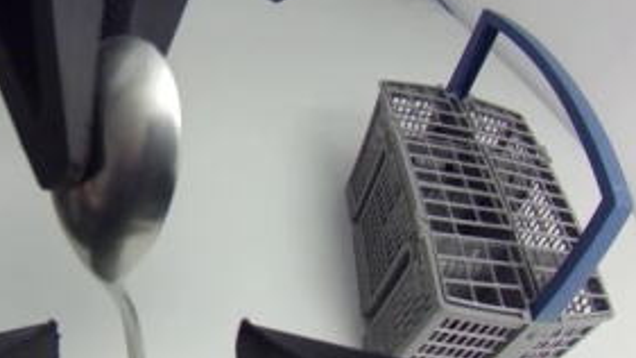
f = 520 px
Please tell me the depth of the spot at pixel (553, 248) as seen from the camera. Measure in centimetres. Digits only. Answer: 34.5
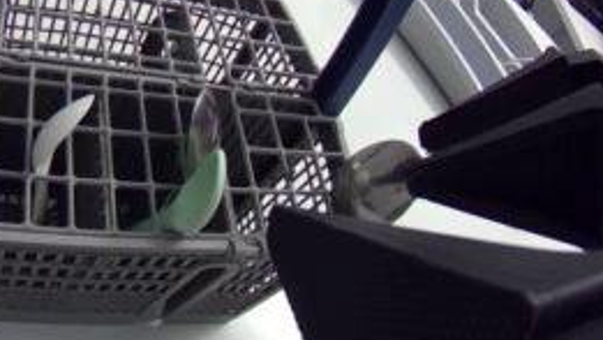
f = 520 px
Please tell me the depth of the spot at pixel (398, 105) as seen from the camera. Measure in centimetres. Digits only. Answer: 51.3
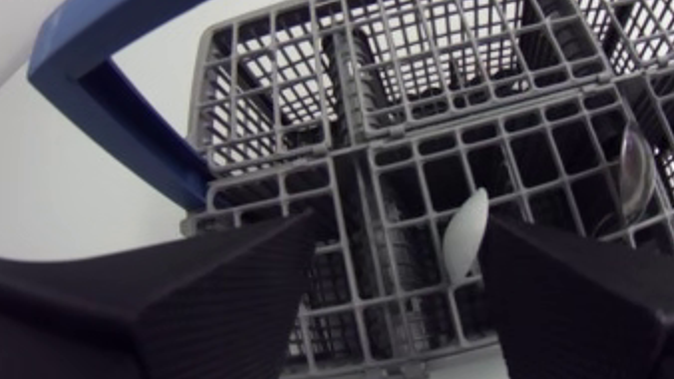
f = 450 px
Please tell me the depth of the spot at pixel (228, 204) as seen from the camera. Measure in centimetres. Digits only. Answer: 15.7
